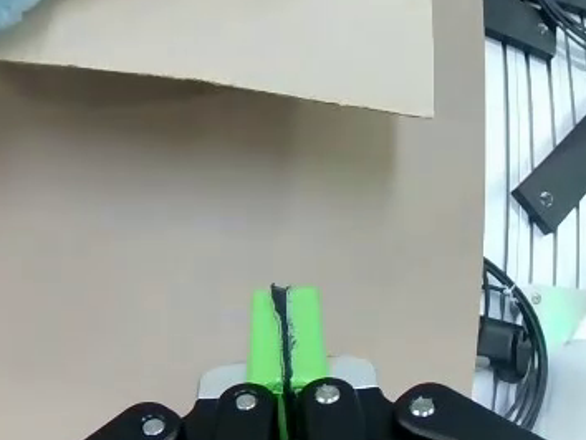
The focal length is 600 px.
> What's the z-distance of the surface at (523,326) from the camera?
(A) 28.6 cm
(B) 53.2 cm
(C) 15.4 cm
(B) 53.2 cm
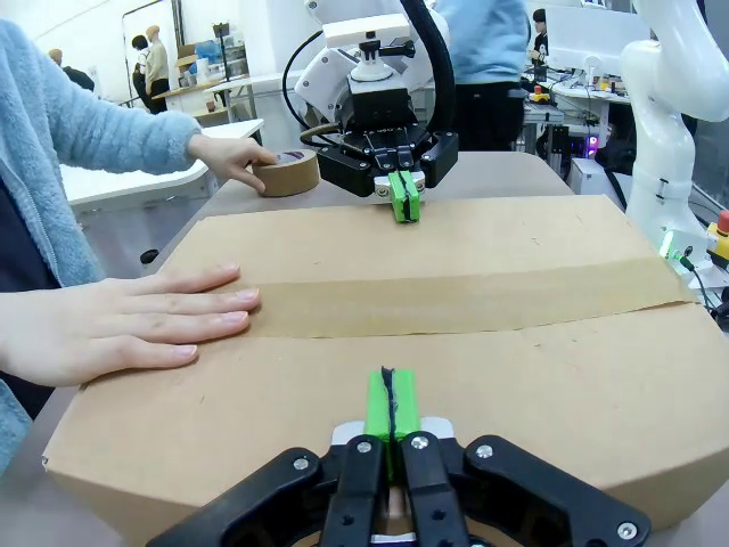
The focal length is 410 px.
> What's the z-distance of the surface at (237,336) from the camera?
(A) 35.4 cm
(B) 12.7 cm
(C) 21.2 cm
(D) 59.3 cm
(C) 21.2 cm
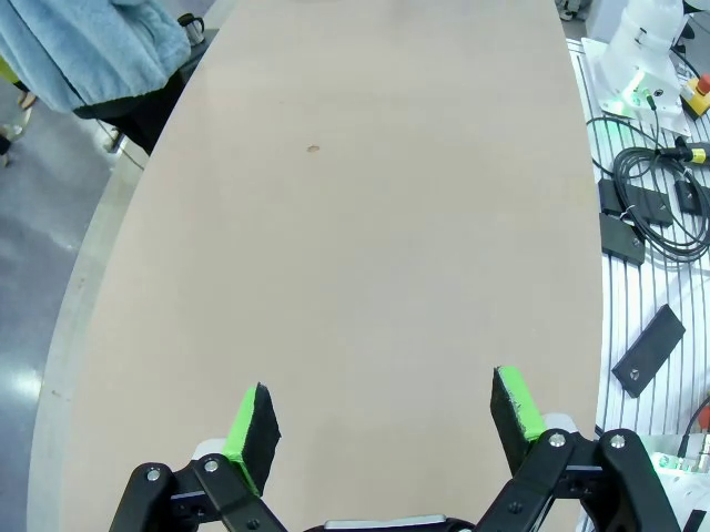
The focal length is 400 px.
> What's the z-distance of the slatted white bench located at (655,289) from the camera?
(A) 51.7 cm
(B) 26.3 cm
(A) 51.7 cm
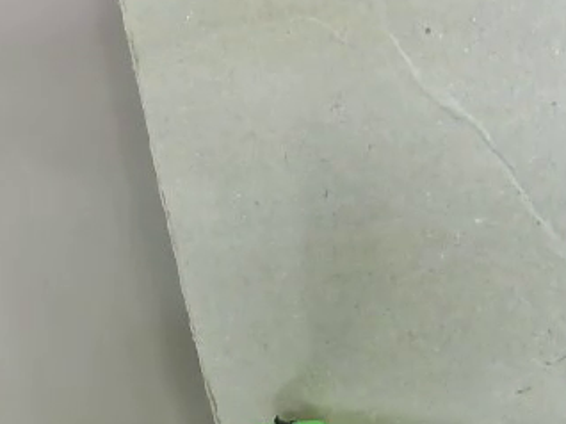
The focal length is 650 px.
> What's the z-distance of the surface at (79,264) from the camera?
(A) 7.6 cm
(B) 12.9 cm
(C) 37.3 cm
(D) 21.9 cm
(D) 21.9 cm
